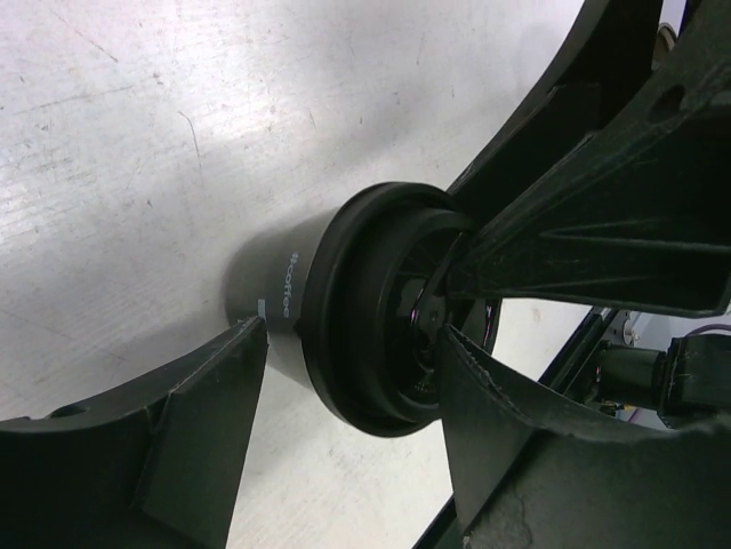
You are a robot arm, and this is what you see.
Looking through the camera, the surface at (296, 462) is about 9 in away.
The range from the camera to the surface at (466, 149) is 13 in.
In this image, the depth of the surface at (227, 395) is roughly 4 in.
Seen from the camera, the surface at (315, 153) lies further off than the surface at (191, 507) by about 6 in.
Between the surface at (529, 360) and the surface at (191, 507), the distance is 14 in.
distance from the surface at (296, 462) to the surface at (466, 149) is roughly 10 in
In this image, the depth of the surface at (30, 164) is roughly 6 in.
